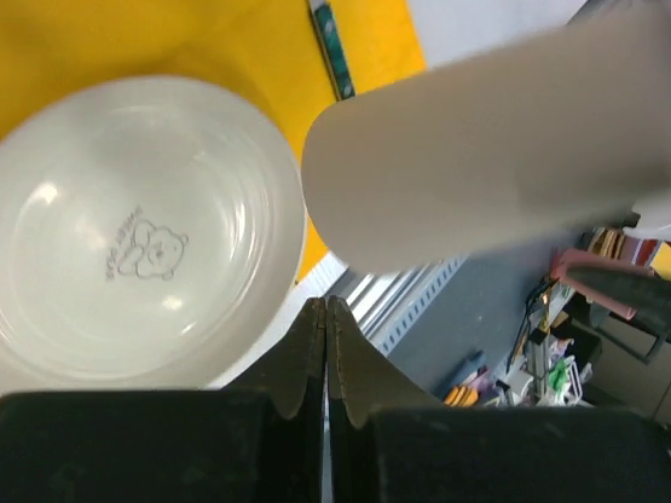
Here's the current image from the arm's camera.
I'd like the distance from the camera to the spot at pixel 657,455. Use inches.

1.3 in

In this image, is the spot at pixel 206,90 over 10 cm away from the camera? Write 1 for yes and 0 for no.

1

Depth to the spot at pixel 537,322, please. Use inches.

33.9 in

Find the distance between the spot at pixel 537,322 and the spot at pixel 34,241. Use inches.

32.6 in

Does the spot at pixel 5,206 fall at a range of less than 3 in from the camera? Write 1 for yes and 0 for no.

0

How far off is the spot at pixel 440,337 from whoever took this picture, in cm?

61.6 cm

